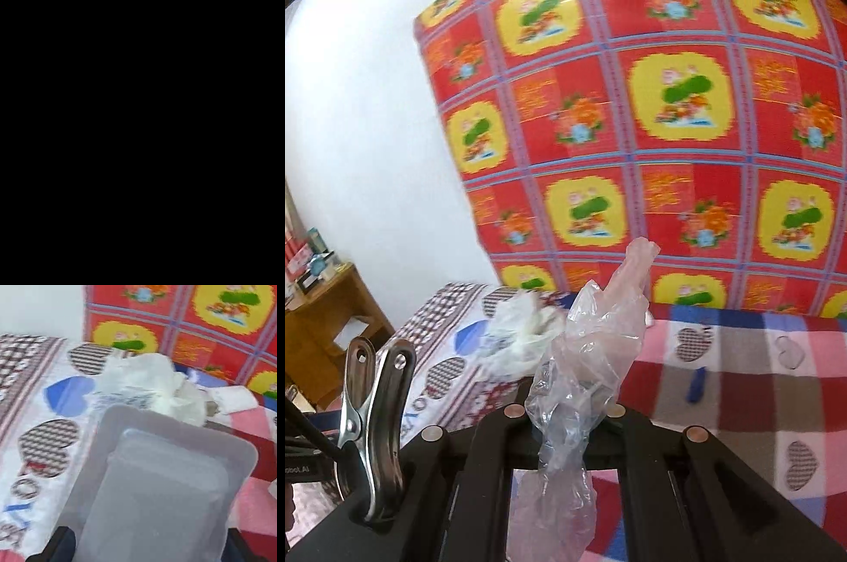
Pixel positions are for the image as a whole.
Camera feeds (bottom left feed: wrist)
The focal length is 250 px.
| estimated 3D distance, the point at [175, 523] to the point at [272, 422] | 359 millimeters. |
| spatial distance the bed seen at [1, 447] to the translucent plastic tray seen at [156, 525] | 243 millimeters. |
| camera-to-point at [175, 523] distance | 101 millimeters. |
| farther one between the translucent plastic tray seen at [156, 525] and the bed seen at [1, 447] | The bed. |
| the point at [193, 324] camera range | 375 millimeters. |
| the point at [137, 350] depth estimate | 438 millimeters. |
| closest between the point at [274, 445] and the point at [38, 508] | The point at [38, 508]. |
